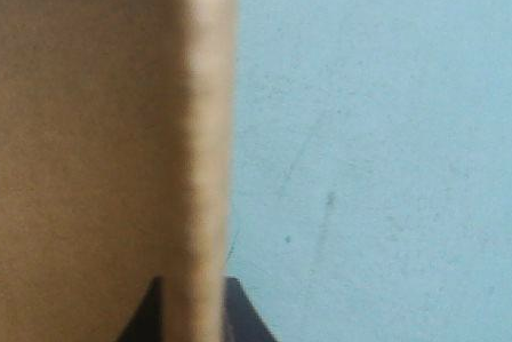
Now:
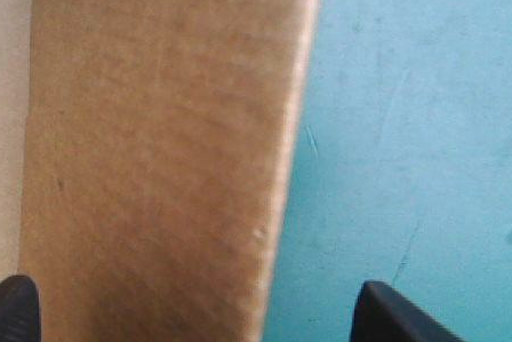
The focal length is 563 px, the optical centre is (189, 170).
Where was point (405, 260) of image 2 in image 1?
[242, 251]
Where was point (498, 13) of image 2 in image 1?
[282, 128]
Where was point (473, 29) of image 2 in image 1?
[271, 135]
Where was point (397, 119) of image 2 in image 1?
[236, 175]
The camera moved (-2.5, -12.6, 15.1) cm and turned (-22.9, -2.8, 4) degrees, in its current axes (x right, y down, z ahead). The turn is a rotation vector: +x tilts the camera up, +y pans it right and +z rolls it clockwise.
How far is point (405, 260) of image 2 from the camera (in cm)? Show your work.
In image 1: (242, 251)
Lens distortion: small
Without the rotation = (242, 251) rotated by (22.9, 2.8, -4) degrees = (270, 17)
Shift in y = 17 − 260 = -243 px
Pixels from centre = 17 − 170 = -153 px
Depth = (focal length × move down − pixels from centre × move ahead) ÷ shift = (563 × (-12.6) − (-153) × 15.1) ÷ (-243) = (-7093.8 − (-2310.3)) ÷ (-243) = -4783.5 ÷ (-243) = 19.7 cm
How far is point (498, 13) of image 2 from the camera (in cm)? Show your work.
In image 1: (282, 128)
Lens distortion: small
Without the rotation = (282, 128) rotated by (22.9, 2.8, -4) degrees = (312, -129)
Shift in x = 312 − 498 = -186 px
Pixels from centre = 312 − 189 = 123 px
Depth = (focal length × move right − pixels from centre × move ahead) ÷ shift = (563 × (-2.5) − 123 × 15.1) ÷ (-186) = (-1407.5 − 1857.3) ÷ (-186) = -3264.8 ÷ (-186) = 17.6 cm
